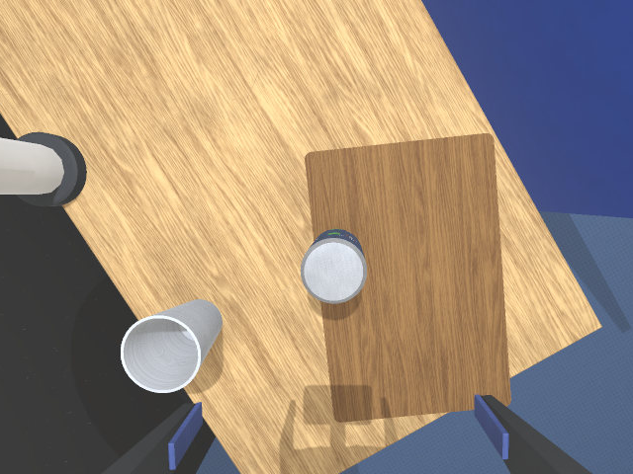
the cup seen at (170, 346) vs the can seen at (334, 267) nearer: can
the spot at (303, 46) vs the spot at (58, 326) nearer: spot at (303, 46)
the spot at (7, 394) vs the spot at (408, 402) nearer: spot at (408, 402)
